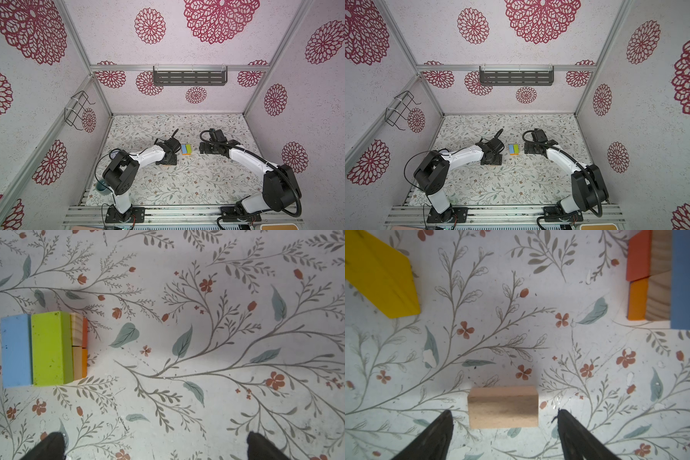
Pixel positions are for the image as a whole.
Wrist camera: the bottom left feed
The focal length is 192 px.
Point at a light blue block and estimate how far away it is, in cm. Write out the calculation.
Position in the image: (16, 350)
Edges: (15, 315), (17, 386)
Span in the image = √((17 - 15)² + (386 - 315)²) = 71 px
Physical span ≈ 6.0 cm
Depth = focal length × physical span / span in the image = 192 × 6.0 / 71 = 16.2 cm
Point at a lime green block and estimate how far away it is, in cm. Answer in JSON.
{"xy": [50, 347], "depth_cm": 16.6}
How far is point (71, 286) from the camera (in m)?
0.216
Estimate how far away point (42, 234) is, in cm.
22.8
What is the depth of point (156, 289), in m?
0.201
